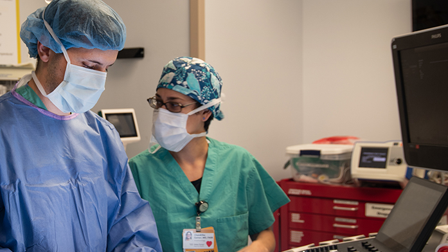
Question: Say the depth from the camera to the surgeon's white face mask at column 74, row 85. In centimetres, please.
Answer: The depth is 163.1 centimetres.

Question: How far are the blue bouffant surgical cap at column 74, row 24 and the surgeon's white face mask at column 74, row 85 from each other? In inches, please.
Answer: Around 5.9 inches.

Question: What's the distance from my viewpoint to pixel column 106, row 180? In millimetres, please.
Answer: I'd say 1736 millimetres.

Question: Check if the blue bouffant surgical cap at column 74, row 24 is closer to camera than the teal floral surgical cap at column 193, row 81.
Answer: Yes.

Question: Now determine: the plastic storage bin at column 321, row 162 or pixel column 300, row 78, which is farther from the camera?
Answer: The farther one is pixel column 300, row 78.

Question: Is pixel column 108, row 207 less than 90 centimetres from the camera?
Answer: No.

